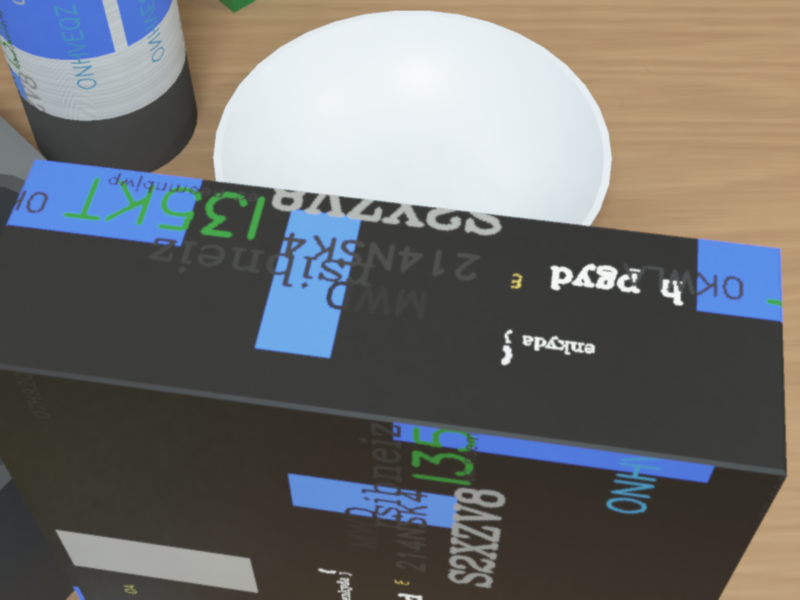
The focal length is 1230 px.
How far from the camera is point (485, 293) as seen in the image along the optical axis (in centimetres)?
26.2

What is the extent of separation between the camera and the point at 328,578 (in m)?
0.32

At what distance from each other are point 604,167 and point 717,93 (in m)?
0.11

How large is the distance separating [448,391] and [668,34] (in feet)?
1.35

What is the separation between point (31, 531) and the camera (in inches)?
15.56

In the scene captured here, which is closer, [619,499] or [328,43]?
[619,499]

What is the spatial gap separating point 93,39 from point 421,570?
0.28m

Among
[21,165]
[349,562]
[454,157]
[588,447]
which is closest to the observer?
[588,447]

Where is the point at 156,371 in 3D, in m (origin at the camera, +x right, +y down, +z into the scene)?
(-0.050, 0.015, 0.250)

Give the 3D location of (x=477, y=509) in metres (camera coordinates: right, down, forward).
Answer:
(0.017, 0.046, 0.270)

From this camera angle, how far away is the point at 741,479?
0.24 m

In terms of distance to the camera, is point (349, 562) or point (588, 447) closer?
point (588, 447)

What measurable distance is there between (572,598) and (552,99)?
11.59 inches

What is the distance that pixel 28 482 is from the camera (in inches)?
11.64

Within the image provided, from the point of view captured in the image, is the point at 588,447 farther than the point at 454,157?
No

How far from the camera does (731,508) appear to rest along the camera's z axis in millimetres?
251

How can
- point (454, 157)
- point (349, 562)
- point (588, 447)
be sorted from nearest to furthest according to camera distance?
point (588, 447) < point (349, 562) < point (454, 157)

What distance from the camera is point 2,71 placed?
59.5 cm

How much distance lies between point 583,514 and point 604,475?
19 millimetres

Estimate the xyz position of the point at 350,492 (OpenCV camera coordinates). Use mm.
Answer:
(-11, 43, 273)

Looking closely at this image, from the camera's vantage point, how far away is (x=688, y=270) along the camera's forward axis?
0.27m

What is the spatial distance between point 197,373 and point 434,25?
34.7cm

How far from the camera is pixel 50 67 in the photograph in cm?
49.7
